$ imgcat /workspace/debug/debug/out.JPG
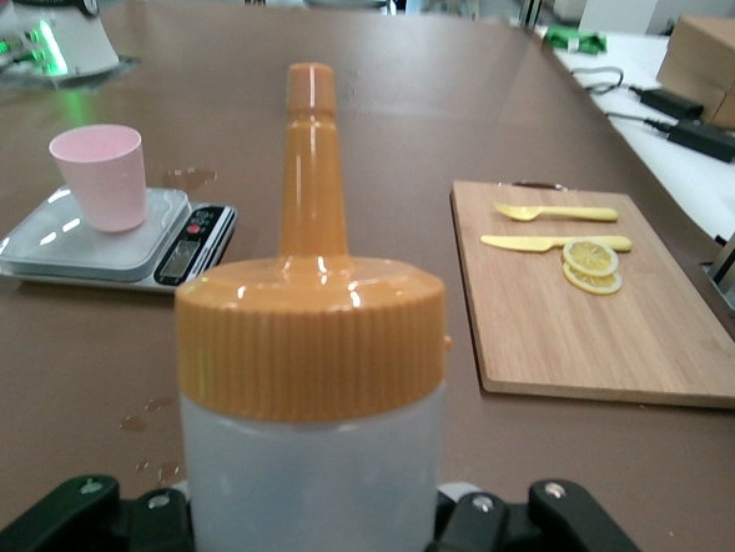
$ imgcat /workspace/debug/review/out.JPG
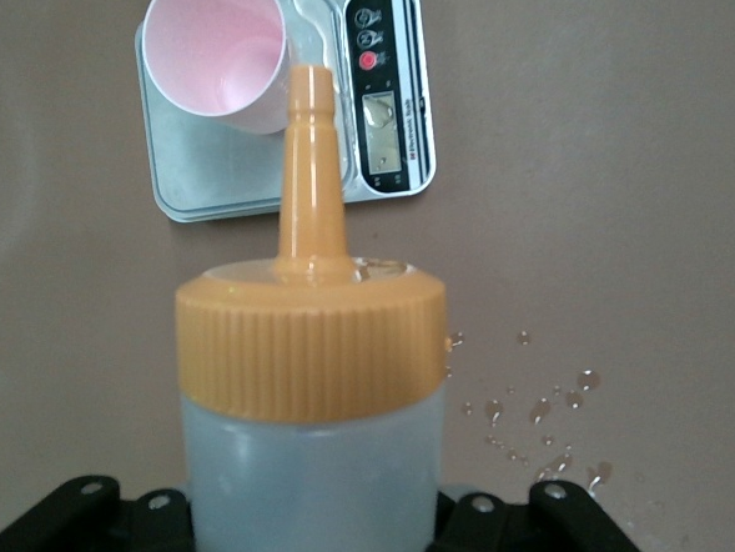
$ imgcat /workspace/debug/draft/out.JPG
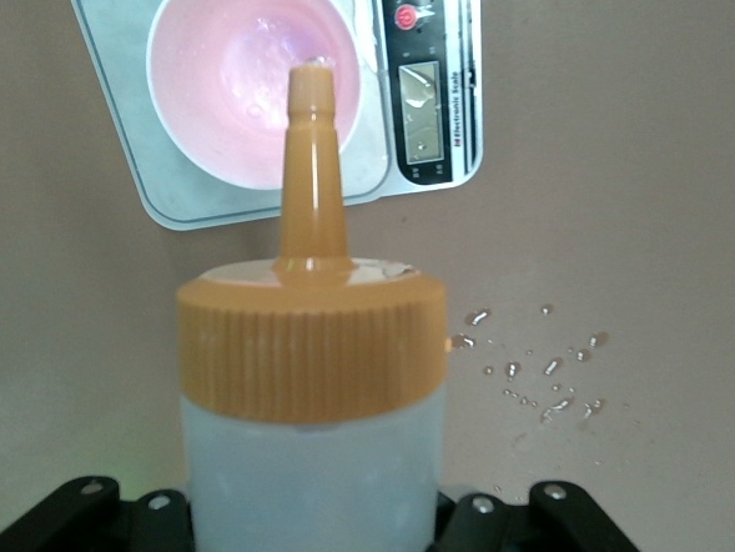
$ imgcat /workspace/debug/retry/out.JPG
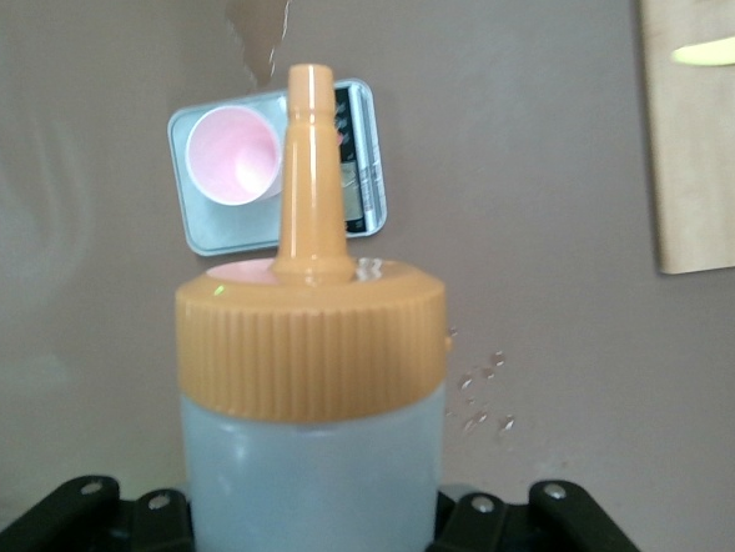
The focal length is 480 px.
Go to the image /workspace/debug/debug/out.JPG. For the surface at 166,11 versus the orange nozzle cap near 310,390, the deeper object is the surface at 166,11.
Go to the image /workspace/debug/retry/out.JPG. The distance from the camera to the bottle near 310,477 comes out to 7.4 cm.
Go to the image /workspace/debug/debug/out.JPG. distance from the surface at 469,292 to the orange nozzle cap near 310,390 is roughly 41.1 cm
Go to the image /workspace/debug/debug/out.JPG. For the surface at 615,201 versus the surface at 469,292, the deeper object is the surface at 615,201.
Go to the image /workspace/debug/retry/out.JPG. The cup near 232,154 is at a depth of 44.4 cm.
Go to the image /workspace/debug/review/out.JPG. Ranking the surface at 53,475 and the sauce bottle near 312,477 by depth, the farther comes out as the surface at 53,475.
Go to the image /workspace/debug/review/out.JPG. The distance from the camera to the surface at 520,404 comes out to 35.3 cm.
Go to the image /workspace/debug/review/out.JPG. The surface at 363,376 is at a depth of 7.2 cm.
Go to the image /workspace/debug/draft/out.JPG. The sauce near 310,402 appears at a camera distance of 7.3 cm.
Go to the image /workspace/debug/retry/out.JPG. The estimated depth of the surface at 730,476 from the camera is 48.4 cm.
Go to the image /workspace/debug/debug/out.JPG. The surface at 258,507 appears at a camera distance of 8.7 cm.
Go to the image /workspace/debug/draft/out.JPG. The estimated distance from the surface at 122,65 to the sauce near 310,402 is 23.6 cm.
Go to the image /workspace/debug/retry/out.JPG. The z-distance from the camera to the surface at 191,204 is 47.4 cm.
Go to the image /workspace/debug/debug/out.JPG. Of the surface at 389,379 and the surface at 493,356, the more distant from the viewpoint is the surface at 493,356.
